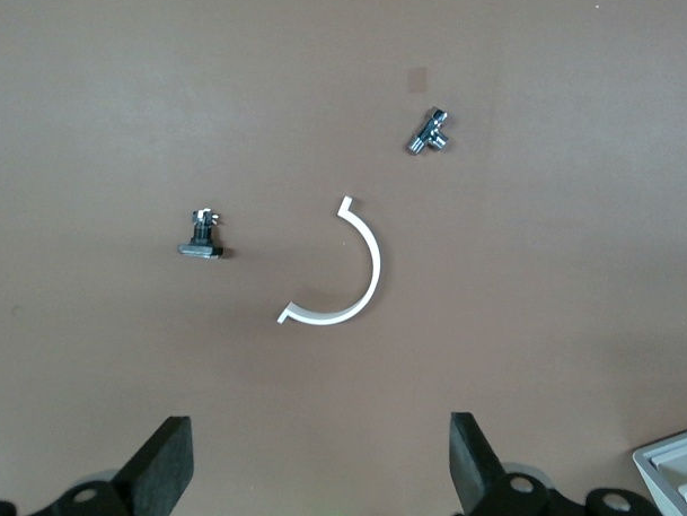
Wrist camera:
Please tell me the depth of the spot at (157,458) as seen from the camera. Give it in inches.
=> About 4.9 inches.
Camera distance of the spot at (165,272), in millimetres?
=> About 633 millimetres.
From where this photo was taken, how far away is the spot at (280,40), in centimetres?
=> About 55.2 centimetres.
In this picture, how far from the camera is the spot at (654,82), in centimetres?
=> About 49.6 centimetres.
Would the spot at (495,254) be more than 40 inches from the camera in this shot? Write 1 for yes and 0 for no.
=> 0
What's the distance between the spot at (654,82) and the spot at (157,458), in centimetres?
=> About 61.4 centimetres.
